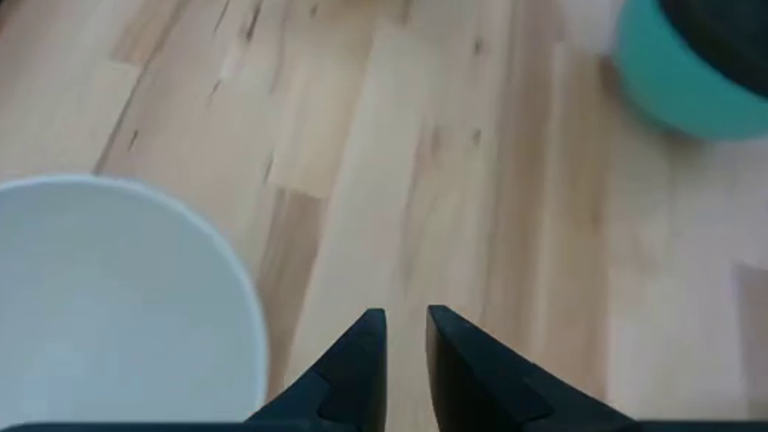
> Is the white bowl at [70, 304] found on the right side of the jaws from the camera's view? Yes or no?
No.
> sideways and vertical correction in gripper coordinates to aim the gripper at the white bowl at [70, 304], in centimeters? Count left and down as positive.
[14.7, 4.7]
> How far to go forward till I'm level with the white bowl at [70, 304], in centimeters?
10.4
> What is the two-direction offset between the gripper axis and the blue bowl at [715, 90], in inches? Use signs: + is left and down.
[-7.8, -1.8]
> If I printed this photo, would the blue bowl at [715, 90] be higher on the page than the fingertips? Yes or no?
Yes.
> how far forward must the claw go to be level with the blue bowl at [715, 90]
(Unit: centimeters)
19.6
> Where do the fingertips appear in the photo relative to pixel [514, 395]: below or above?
Above.
